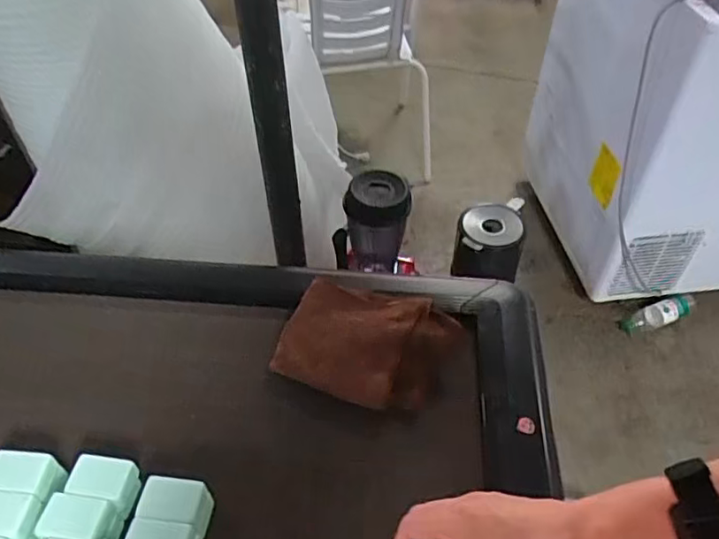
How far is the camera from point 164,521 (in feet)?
1.587

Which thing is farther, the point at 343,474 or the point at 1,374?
the point at 1,374

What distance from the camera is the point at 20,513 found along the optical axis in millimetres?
489

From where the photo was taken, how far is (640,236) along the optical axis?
148.3 cm

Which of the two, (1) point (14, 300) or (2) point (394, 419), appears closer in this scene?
(2) point (394, 419)

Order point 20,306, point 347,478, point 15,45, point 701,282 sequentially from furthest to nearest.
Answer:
1. point 701,282
2. point 15,45
3. point 20,306
4. point 347,478

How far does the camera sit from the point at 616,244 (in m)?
1.497

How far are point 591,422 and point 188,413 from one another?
111.1 cm

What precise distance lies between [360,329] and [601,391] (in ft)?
3.516

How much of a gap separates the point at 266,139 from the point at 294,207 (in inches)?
7.93

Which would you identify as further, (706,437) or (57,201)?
(706,437)

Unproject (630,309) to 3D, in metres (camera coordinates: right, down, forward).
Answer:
(0.784, 0.117, 1.709)

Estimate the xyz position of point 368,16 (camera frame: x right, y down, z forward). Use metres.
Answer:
(0.029, -0.831, 1.935)

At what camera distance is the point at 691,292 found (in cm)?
169.1

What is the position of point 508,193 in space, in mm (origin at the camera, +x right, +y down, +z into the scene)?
(588, -303, 2333)

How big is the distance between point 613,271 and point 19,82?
1.428 metres

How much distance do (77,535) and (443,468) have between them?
32.6cm

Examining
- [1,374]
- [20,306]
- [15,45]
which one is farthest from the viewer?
[15,45]

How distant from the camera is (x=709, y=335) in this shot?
164.9cm

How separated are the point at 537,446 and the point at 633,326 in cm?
124.5

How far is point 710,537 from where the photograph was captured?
0.345m

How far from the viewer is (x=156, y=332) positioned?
0.679 metres

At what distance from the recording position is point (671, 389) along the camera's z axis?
1.511 metres
